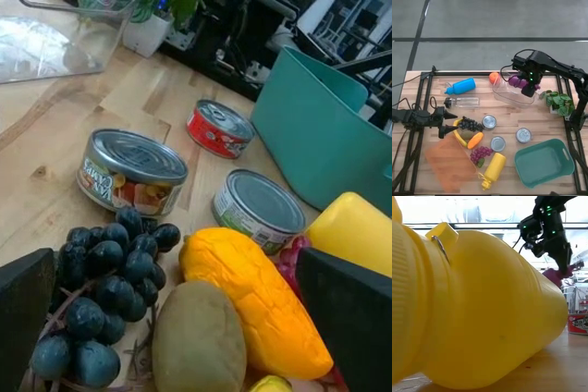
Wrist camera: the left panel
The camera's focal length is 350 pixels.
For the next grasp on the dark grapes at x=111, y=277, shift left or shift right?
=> Left, no doubt.
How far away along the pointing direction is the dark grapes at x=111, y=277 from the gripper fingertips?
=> About 6.3 centimetres, forward only.
